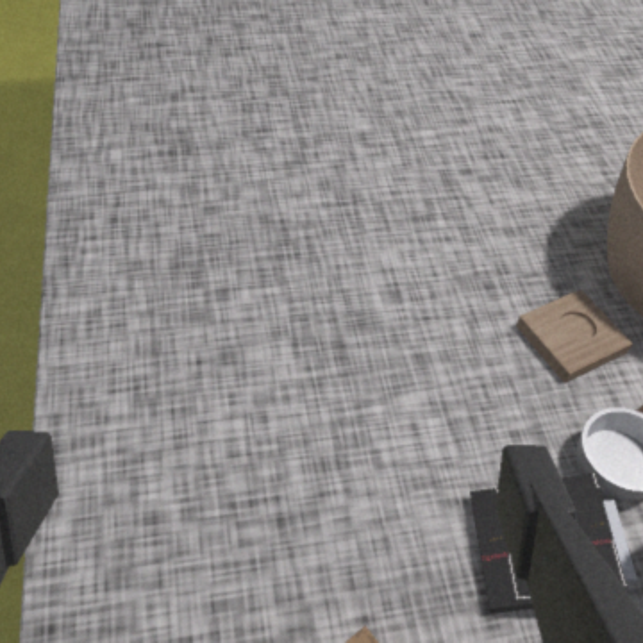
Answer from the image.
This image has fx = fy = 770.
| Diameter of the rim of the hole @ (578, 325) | 30 millimeters |
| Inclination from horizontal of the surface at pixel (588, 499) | 17 degrees |
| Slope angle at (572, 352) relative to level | 0 degrees |
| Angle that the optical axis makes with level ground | 52 degrees |
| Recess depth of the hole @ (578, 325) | 4 millimeters |
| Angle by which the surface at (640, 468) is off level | 0 degrees |
